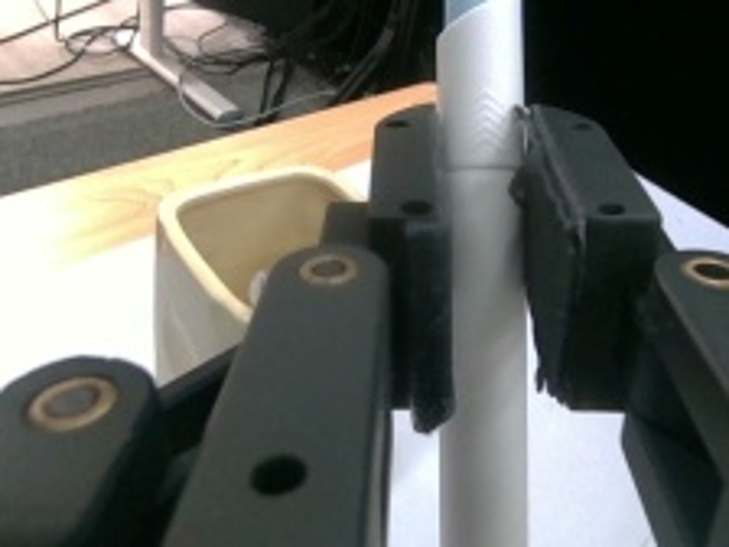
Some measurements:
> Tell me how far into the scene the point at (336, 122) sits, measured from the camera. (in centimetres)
Around 60.1 cm.
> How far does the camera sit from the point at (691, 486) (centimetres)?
Roughly 7.0 cm.
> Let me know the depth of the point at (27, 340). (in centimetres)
34.8 cm from the camera.
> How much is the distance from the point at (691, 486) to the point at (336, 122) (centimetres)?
Around 55.4 cm.
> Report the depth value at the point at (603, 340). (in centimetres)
8.5 cm from the camera.
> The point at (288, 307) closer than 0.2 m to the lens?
Yes.
